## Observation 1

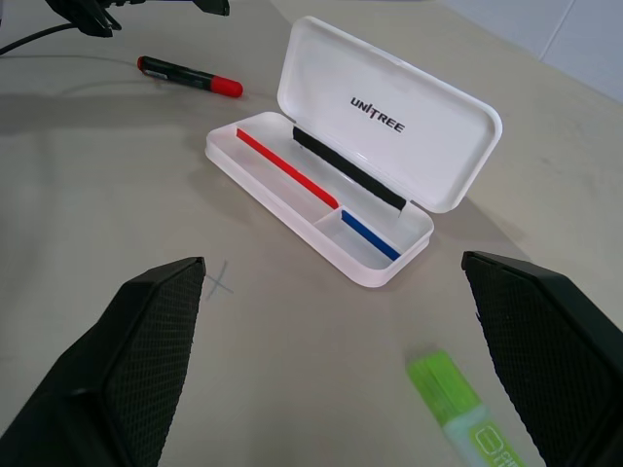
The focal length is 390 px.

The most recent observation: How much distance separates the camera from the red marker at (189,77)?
0.399 m.
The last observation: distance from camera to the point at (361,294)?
0.242 m.
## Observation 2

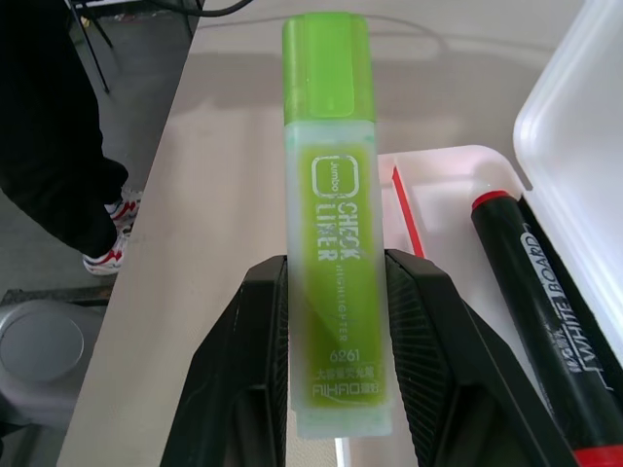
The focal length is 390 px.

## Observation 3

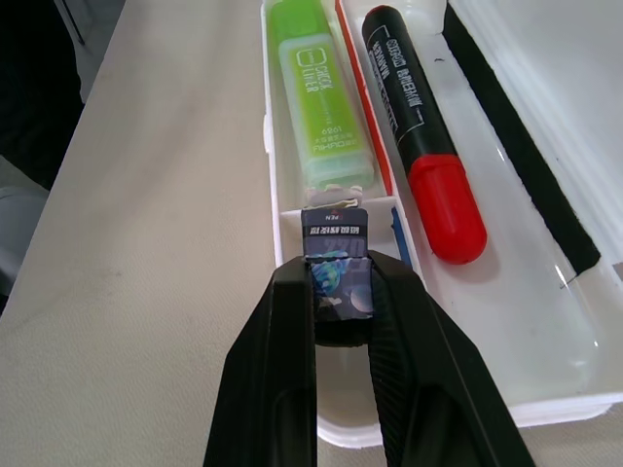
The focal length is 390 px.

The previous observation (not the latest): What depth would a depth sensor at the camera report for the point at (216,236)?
0.179 m.
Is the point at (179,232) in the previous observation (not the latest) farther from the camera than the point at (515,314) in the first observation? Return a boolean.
True
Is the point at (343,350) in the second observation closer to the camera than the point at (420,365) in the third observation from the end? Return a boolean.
True
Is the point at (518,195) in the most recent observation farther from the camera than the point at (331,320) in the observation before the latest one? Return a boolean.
True
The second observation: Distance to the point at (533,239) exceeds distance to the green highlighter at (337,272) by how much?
0.066 m.
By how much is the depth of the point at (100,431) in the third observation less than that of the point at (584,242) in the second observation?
0.030 m.
